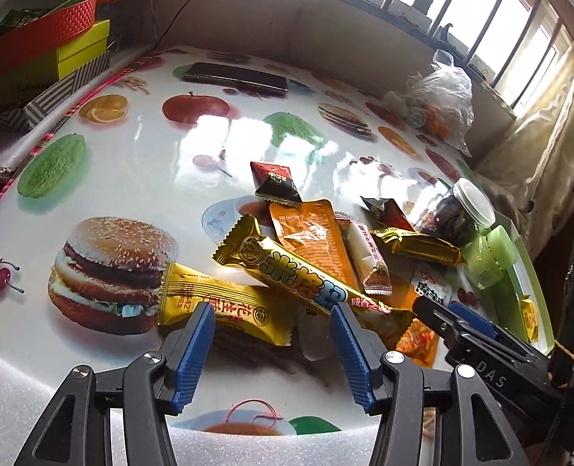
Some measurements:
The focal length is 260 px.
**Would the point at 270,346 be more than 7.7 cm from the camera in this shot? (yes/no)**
Yes.

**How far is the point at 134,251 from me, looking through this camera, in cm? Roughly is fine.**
15 cm.

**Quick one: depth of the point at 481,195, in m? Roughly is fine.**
0.26 m.

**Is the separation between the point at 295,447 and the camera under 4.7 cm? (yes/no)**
No.

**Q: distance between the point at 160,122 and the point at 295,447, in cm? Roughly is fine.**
31 cm.

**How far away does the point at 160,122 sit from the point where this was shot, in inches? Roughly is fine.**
9 in.

